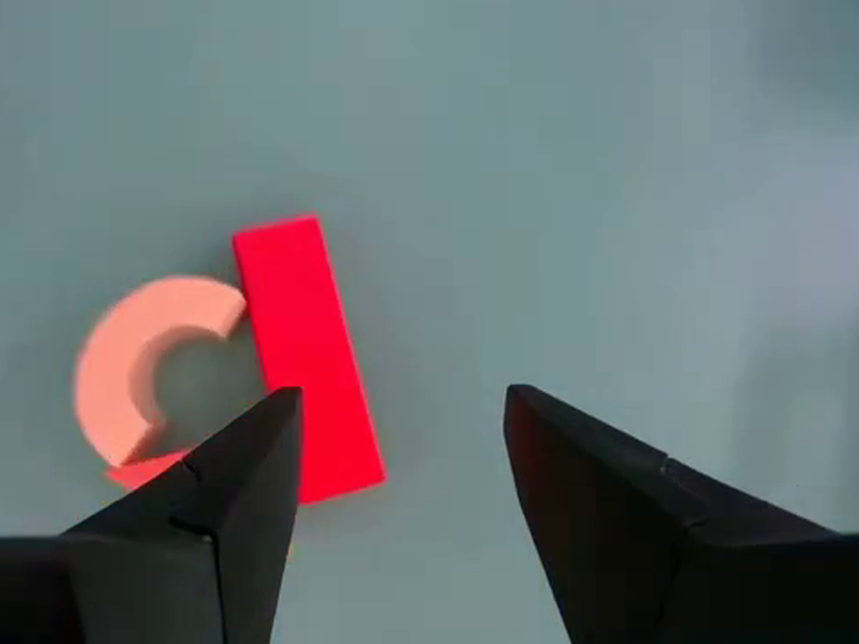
Operator: Give the end-effector-frame move to the red block seen at <281, 249>, all three parts. Answer in centimeters. Format: JSON Count right and up and forward as positive.
Robot: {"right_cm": -3.6, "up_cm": 1.0, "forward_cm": 8.7}
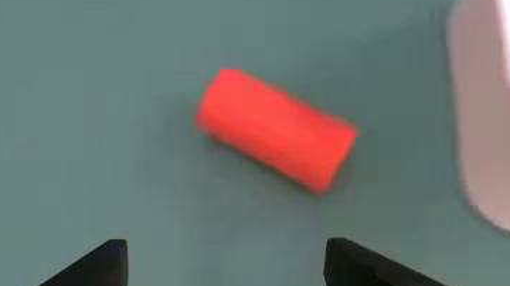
Operator: Give the end-effector-frame move to the red cylinder block seen at <299, 139>, all three parts. Answer in centimeters. Format: JSON Positive means right and up and forward.
Robot: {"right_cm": 3.1, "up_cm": 0.9, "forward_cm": 7.8}
